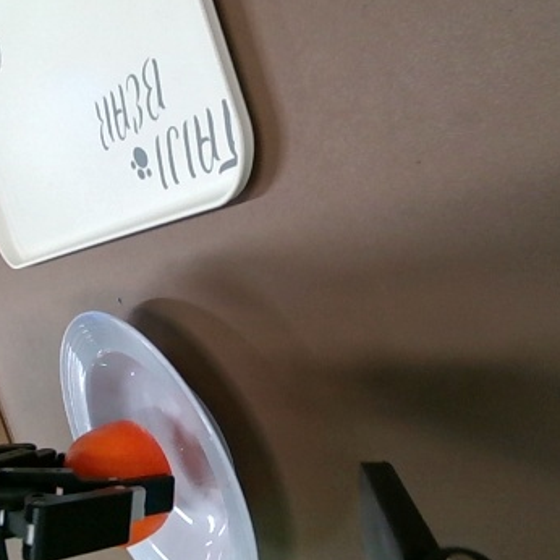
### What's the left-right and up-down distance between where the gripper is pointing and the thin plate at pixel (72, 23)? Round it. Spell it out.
Left eight centimetres, then up seventeen centimetres.

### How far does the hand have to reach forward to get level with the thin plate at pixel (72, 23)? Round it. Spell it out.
Twenty-four centimetres.

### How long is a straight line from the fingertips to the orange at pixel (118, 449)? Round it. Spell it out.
Twenty-four centimetres.

